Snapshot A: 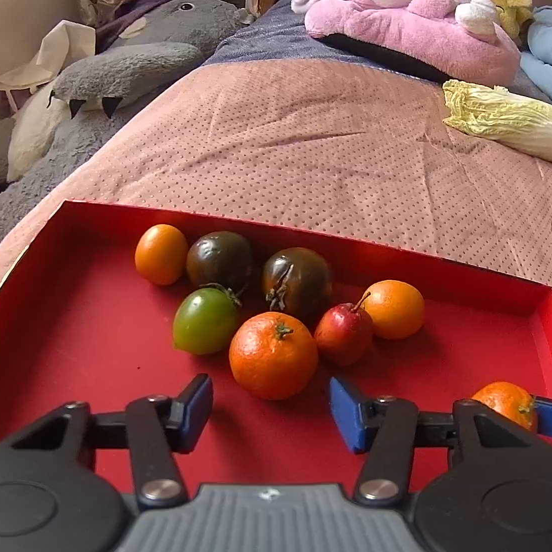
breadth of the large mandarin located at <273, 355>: 1.6 inches
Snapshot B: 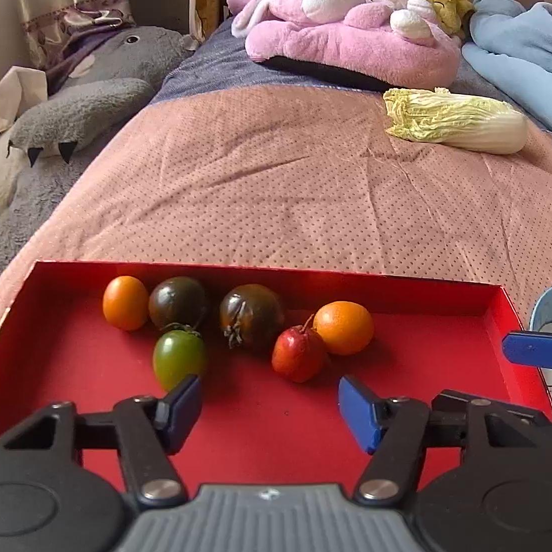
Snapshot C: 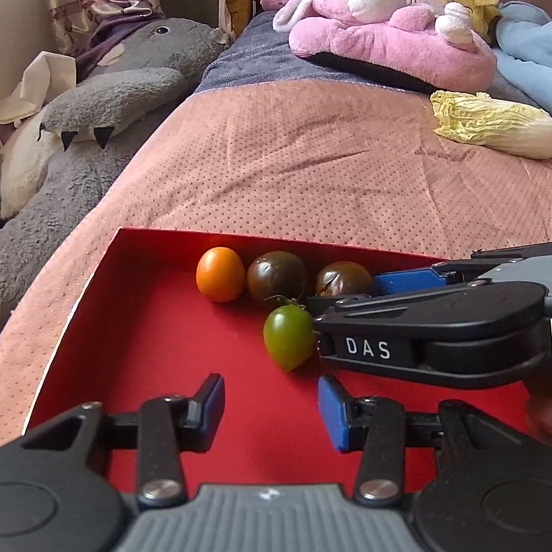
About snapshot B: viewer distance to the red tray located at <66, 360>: 8.1 inches
